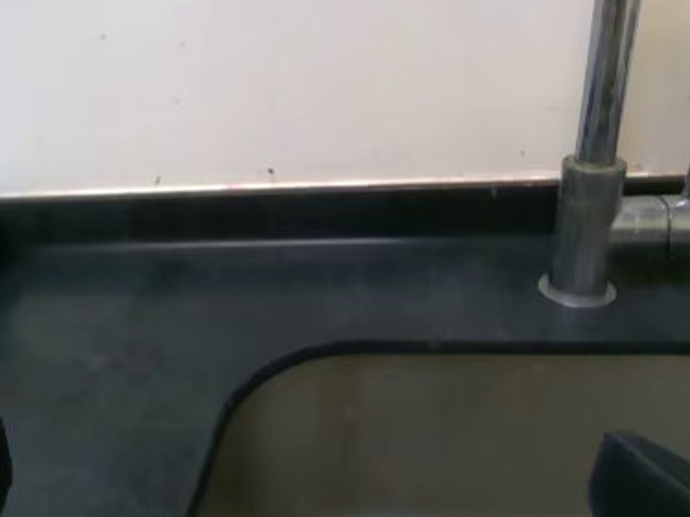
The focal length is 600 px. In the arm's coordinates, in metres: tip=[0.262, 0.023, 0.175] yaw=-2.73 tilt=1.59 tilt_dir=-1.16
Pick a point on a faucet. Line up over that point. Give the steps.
Faucet: at (600, 219)
Where the gripper would land: below the image
Error right in the image ≈ 0.167 m
Error up in the image ≈ 0.263 m
Image right, in the arm's axes = (cos(yaw), sin(yaw)) = (cos(-2.73), sin(-2.73)) = (-0.916, -0.400)
Image up, in the arm's axes = (-sin(yaw), cos(yaw)) = (0.400, -0.916)
Move = error right × image right + error up × image up = 0.167 × (-0.916, -0.400) + 0.263 × (0.400, -0.916) = (-0.048, -0.308) m
New position = tip + move = (0.262, 0.023) + (-0.048, -0.308) = (0.214, -0.285) m
Length of the move = √((-0.048)² + (-0.308)²) = 0.312 m
Lined up before moving (within 0.02 m)? 0.312 ≥ 0.02, so no
